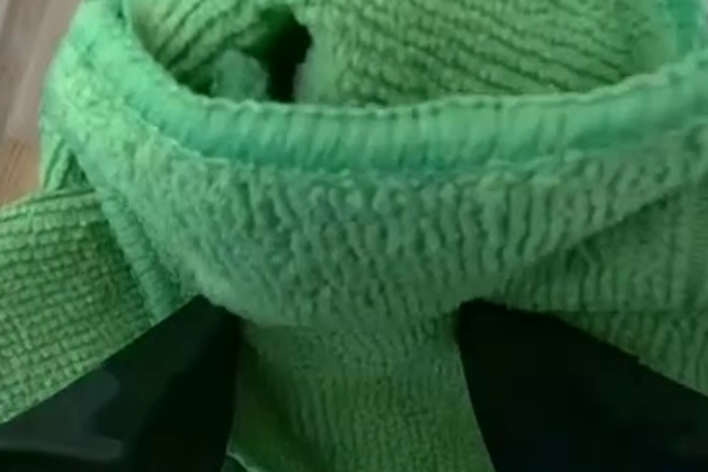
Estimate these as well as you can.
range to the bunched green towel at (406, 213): 7.3 cm
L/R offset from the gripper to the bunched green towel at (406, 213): 0.3 cm to the right
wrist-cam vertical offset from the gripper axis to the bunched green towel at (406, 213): 2.9 cm up
